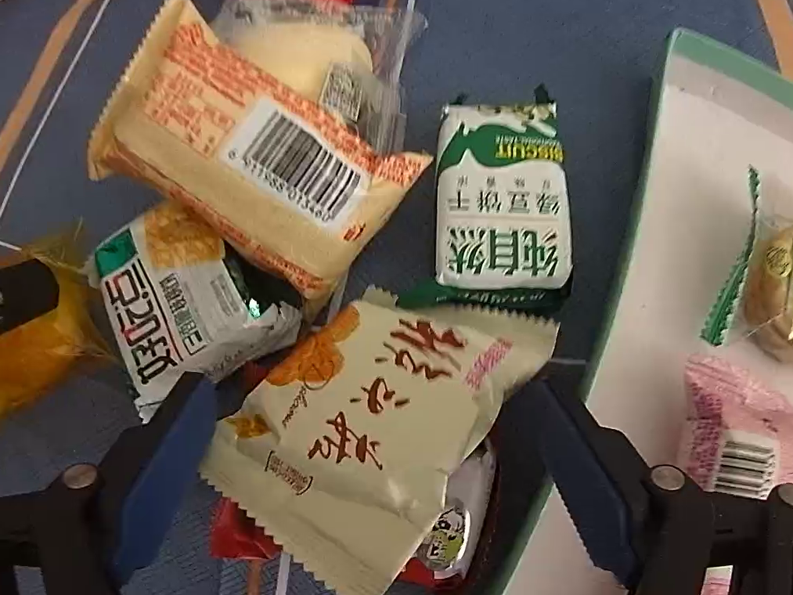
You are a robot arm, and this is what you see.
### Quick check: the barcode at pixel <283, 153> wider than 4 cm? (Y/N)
N

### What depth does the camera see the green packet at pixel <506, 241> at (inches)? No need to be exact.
Approx. 5 in

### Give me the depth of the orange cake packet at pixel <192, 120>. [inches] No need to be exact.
Approx. 5 in

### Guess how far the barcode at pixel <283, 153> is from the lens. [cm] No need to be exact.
Approx. 13 cm

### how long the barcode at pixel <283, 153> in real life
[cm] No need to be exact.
Approx. 3 cm

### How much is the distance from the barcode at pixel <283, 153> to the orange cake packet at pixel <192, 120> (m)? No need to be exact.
Approx. 0.03 m

